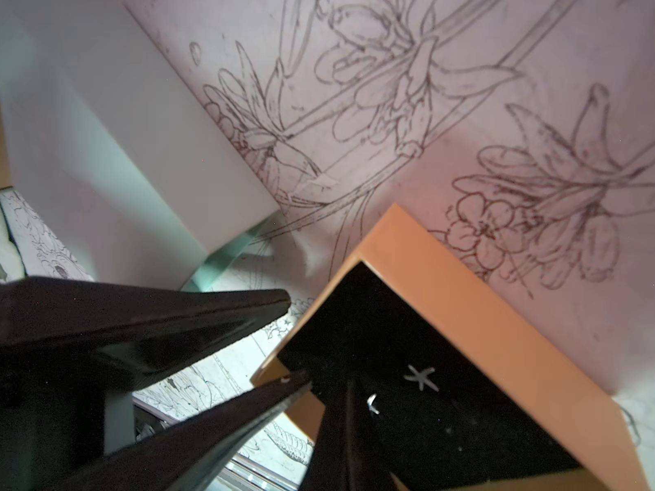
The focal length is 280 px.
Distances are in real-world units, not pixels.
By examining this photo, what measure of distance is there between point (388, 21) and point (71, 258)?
325 mm

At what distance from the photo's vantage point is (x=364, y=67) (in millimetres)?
74

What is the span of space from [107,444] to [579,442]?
0.475 ft

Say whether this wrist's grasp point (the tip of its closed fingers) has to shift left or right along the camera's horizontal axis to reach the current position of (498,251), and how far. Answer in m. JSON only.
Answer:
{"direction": "right", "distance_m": 0.043}

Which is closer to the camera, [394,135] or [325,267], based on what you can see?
[394,135]

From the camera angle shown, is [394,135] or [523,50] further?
[394,135]

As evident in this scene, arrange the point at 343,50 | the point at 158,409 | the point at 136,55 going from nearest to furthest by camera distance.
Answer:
the point at 343,50 → the point at 136,55 → the point at 158,409

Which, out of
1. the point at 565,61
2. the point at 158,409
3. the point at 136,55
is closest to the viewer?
the point at 565,61

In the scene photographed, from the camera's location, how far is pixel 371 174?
8.6 centimetres

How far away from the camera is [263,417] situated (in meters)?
0.088

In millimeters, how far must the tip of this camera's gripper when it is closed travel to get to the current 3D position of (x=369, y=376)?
10

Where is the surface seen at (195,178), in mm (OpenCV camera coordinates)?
(-43, -21, 94)

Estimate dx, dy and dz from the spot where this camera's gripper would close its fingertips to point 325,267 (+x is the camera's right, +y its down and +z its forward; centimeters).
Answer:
(-0.8, -4.0, 1.8)

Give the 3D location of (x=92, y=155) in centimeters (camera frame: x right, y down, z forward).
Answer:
(-7.4, -2.7, 9.2)

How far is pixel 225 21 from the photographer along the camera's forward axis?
0.291ft

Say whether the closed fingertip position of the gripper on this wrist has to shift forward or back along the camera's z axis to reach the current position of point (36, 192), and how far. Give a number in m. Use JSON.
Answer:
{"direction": "forward", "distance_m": 0.033}

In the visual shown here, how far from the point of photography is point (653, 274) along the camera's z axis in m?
0.061

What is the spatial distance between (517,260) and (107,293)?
0.124m

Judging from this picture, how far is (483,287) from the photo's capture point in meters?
0.080

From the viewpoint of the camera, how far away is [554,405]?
0.063 meters

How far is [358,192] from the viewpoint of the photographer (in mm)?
91

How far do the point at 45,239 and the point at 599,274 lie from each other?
394 mm

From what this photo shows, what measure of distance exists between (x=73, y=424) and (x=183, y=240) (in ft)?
0.241

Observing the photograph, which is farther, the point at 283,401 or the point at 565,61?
the point at 283,401

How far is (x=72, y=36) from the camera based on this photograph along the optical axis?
0.294ft

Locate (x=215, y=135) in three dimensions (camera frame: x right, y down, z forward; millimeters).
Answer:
(-42, -39, 106)
